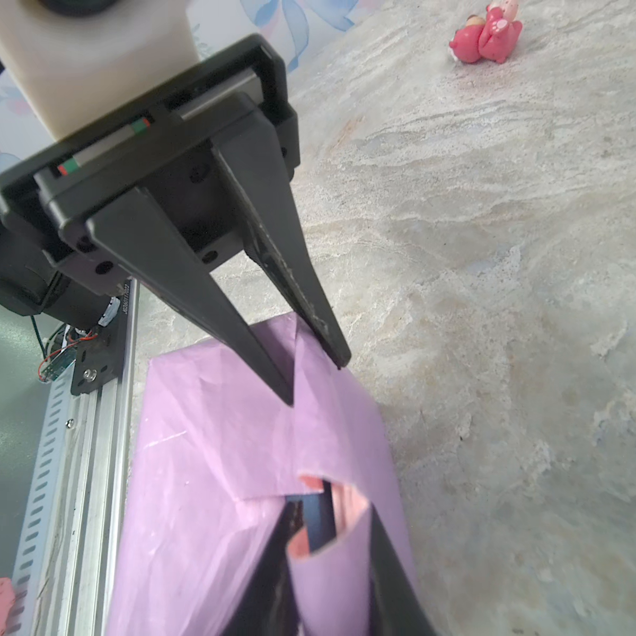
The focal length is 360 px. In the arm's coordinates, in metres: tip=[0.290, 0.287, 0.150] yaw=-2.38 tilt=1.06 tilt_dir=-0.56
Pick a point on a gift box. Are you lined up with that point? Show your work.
Gift box: pixel (320, 518)
Going straight down, the gripper lands at: (324, 521)
Gap right in the picture ≈ 0.003 m
Gap up in the picture ≈ 0.000 m
Picture right, in the arm's axes = (cos(yaw), sin(yaw)) = (cos(-2.38), sin(-2.38)) = (-0.724, -0.690)
Picture up, in the arm's axes = (-sin(yaw), cos(yaw)) = (0.690, -0.724)
Move = gap right × picture right + gap up × picture up = 0.003 × (-0.724, -0.690) + 0.000 × (0.690, -0.724) = (-0.002, -0.002) m
New position = tip + move = (0.290, 0.287) + (-0.002, -0.002) = (0.288, 0.285) m
Distance to move = √((-0.002)² + (-0.002)²) = 0.003 m
Lined up (within 0.02 m)? 0.003 < 0.02, so yes
